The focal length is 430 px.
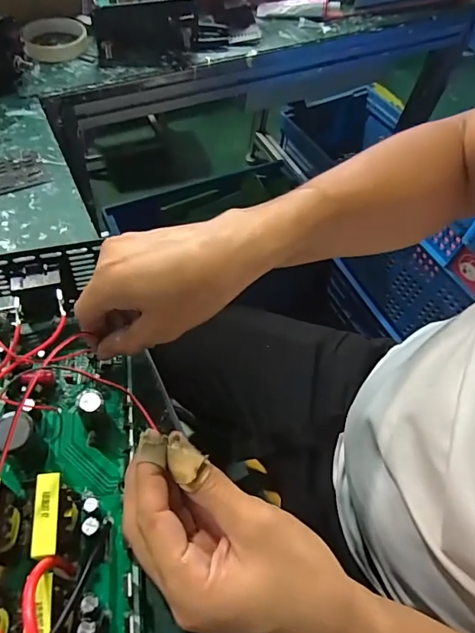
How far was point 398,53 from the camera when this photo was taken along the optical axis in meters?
0.729

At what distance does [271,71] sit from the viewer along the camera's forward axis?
2.062ft

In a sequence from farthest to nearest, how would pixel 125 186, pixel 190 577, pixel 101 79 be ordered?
pixel 125 186
pixel 101 79
pixel 190 577

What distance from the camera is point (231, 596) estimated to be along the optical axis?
0.668 ft

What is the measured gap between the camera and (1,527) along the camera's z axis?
0.226 meters

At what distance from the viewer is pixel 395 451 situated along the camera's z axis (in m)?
0.350

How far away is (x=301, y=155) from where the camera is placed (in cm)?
134.6

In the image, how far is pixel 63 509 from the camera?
0.238 meters

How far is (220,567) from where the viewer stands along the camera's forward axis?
21.3 cm

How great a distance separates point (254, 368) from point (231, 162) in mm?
1238

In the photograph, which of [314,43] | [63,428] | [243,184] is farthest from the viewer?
[243,184]

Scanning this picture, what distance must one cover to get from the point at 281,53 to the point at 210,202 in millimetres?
519

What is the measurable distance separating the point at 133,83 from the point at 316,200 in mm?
383

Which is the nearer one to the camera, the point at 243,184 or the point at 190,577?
the point at 190,577

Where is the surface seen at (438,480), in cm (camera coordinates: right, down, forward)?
(13.5, 11.1, 31.8)

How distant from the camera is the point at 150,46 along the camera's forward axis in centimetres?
55.7

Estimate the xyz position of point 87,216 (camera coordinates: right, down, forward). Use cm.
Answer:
(-14.6, -9.6, 39.9)

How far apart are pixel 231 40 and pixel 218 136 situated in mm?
1035

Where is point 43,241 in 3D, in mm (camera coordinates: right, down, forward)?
(-177, -69, 375)

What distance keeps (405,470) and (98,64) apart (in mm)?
573

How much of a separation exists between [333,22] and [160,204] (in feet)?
1.897

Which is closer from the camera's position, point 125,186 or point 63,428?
point 63,428

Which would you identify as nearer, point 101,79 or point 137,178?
point 101,79
